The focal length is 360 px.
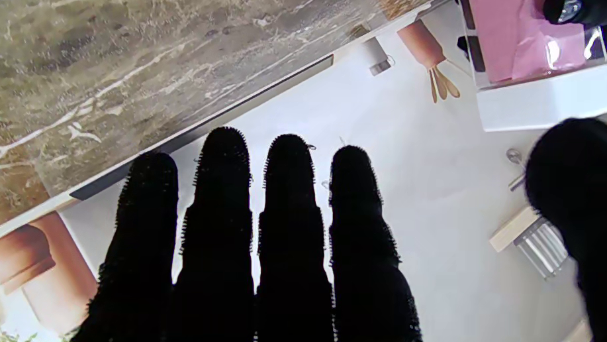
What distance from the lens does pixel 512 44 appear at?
0.762 ft

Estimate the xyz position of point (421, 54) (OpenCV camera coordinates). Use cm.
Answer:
(23.8, -23.7, 72.2)

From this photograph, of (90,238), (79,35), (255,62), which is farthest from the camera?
(90,238)

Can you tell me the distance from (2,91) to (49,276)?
1.265 ft

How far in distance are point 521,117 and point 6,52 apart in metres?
0.32

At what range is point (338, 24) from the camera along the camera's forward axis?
0.46 meters

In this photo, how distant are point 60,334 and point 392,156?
0.58 m

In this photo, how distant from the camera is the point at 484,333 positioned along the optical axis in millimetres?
626

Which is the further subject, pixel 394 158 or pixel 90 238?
pixel 394 158

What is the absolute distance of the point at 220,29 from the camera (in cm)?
30.1

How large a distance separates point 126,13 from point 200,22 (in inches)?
2.60

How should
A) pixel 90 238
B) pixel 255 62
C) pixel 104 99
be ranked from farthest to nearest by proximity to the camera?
pixel 90 238 > pixel 255 62 > pixel 104 99

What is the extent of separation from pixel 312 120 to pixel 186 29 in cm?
39.0

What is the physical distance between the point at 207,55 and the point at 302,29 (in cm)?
13.0

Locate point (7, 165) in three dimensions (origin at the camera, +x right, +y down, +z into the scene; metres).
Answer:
(-0.254, -0.005, 0.303)

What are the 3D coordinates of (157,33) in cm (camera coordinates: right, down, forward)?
(-10.6, -9.9, 25.3)

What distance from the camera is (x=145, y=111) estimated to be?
36.2cm

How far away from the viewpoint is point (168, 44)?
0.27 metres

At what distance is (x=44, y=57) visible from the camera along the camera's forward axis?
0.21 metres

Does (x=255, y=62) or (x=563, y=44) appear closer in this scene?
(x=563, y=44)

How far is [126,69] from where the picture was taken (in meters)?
0.27

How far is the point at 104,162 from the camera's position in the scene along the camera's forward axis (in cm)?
43.5

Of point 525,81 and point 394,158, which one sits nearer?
point 525,81
